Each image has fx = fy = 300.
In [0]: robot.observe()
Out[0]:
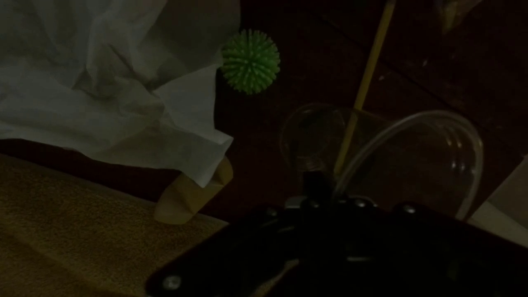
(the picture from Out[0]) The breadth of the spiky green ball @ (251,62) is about 1.5 inches.
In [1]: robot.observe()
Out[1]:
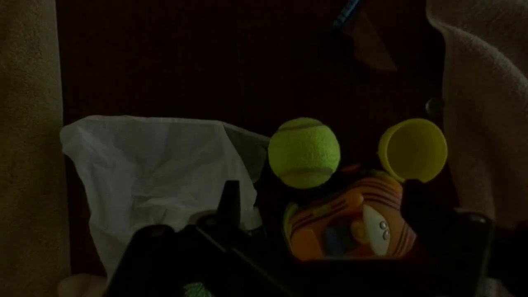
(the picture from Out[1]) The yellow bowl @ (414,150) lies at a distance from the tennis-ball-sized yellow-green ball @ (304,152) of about 4.6 inches.
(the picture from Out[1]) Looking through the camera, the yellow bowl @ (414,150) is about 11.4 inches away.
